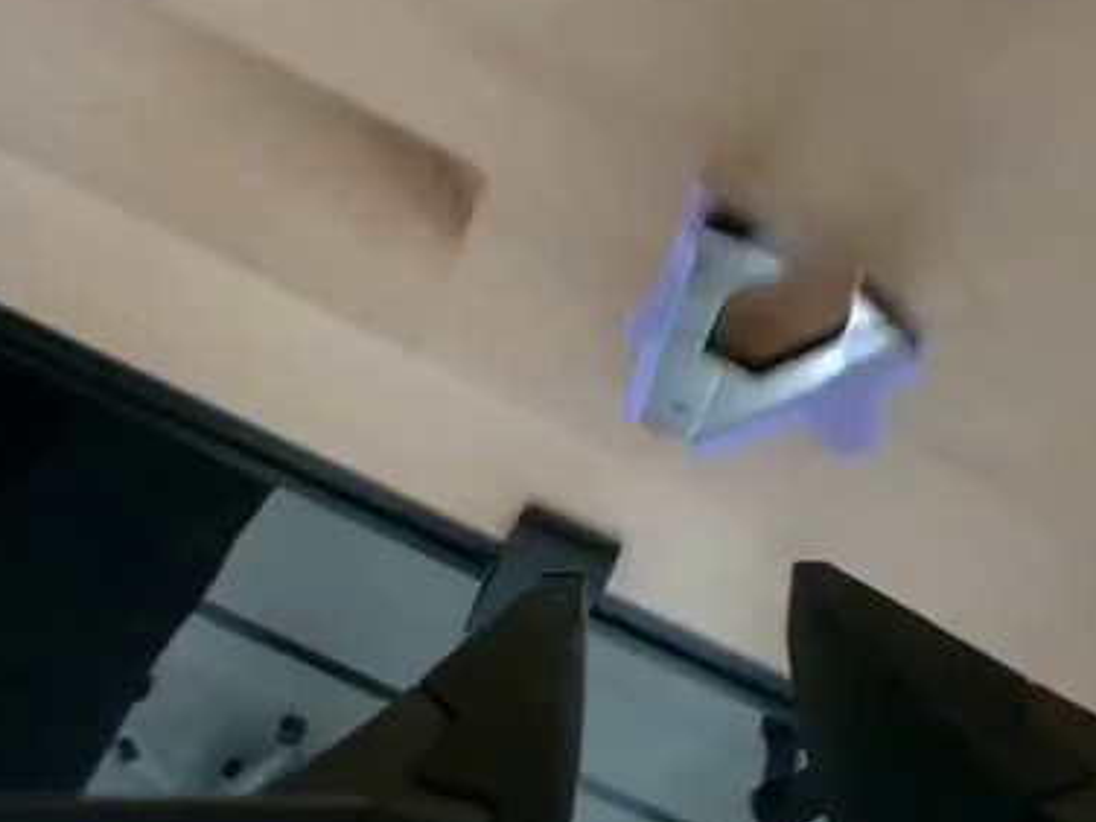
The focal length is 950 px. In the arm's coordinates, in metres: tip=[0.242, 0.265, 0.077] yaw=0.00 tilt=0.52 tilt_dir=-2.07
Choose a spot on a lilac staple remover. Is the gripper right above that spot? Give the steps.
Lilac staple remover: pixel (779, 389)
Going straight down, the gripper lands at: (774, 231)
Gap right in the image ≈ 0.006 m
Gap up in the image ≈ -0.023 m
Image right, in the arm's axes = (cos(yaw), sin(yaw)) = (cos(0.00), sin(0.00)) = (1.000, 0.000)
Image up, in the arm's axes = (-sin(yaw), cos(yaw)) = (0.000, 1.000)
Move = gap right · image right + gap up · image up = 0.006 · (1.000, 0.000) + (-0.023) · (0.000, 1.000) = (0.006, -0.023) m
Target = tip + move = (0.242, 0.265) + (0.006, -0.023) = (0.248, 0.242) m
Distance to move = √(0.006² + (-0.023)²) = 0.024 m
Lined up (within 0.02 m)? 0.024 ≥ 0.02, so no
